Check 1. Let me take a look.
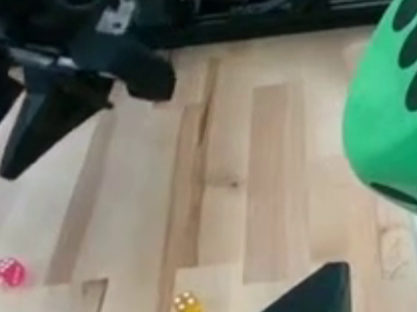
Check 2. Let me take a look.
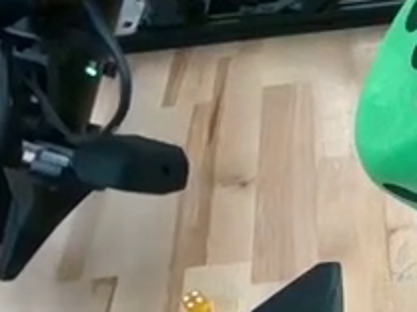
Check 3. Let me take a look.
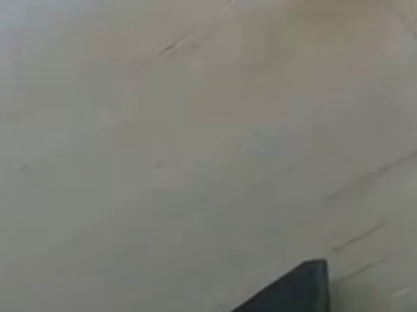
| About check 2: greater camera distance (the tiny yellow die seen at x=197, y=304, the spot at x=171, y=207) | spot at x=171, y=207 |
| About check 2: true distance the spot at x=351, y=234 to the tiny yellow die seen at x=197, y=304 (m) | 0.108 |
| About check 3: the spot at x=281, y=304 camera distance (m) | 0.086 |
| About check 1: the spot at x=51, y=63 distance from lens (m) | 0.441 |
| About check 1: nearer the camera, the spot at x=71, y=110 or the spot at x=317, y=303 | spot at x=317, y=303 |
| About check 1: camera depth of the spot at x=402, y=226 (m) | 0.416 |
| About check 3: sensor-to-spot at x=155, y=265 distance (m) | 0.116 |
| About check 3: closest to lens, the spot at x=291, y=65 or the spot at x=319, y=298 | spot at x=319, y=298 |
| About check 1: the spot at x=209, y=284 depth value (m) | 0.422 |
